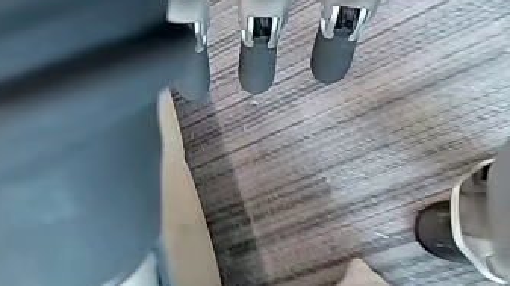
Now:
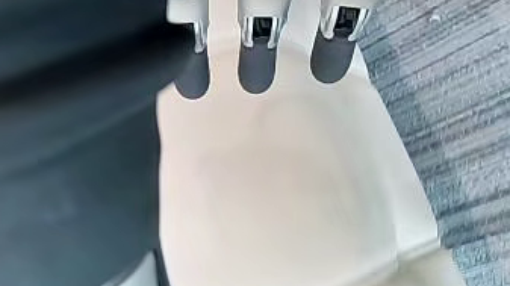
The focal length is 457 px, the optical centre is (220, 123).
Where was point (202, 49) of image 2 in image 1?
on the gripper
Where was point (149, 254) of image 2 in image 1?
on the gripper
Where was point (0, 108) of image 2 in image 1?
on the gripper
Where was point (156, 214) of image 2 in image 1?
on the gripper
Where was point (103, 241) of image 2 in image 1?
on the gripper
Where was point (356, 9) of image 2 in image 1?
on the gripper
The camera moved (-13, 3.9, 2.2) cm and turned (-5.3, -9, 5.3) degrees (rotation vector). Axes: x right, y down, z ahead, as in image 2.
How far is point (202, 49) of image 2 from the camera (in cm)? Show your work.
In image 1: it moves with the camera, so can't triangulate
Depth ≈ 15.5 cm
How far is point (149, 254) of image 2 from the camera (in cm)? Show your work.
In image 1: it moves with the camera, so can't triangulate
Depth ≈ 7.4 cm
